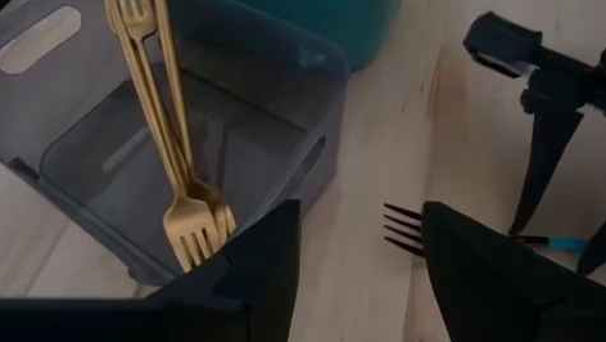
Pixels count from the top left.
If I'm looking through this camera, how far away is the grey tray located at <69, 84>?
0.281 meters
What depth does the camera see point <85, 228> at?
0.248 meters
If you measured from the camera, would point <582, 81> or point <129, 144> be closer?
Point <582, 81>
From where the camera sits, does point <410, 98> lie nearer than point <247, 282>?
No
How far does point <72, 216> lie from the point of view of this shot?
0.251 meters
